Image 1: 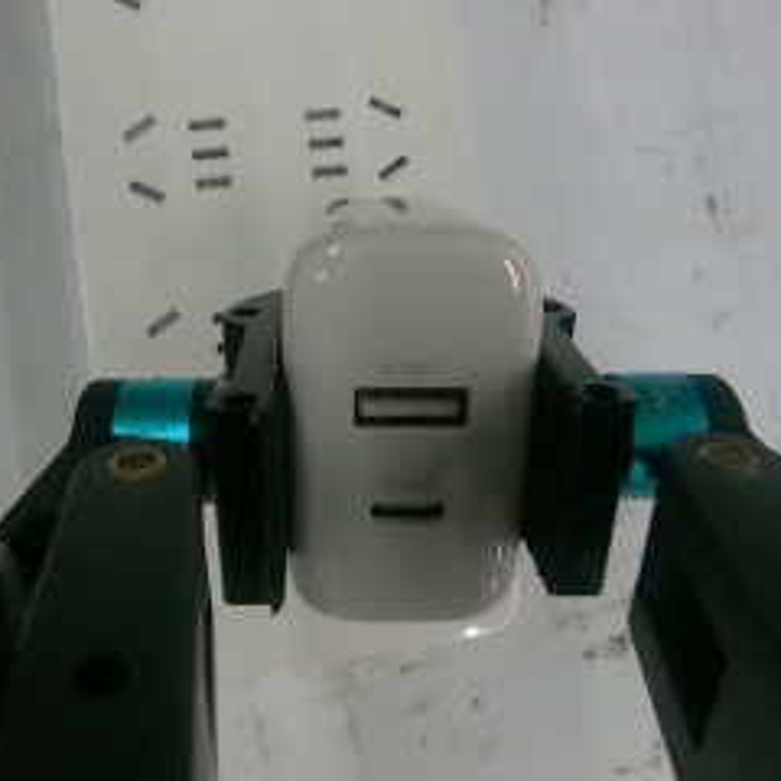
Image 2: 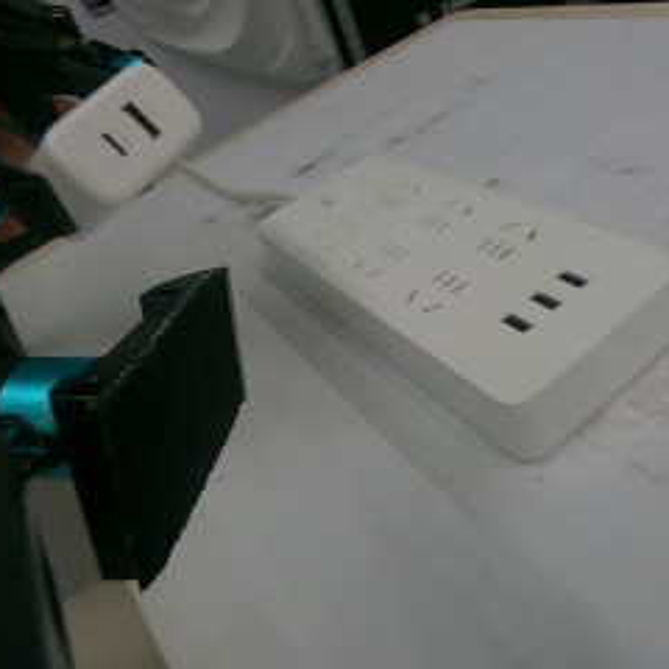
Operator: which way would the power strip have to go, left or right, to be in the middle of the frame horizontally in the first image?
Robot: right
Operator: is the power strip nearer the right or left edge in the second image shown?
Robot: right
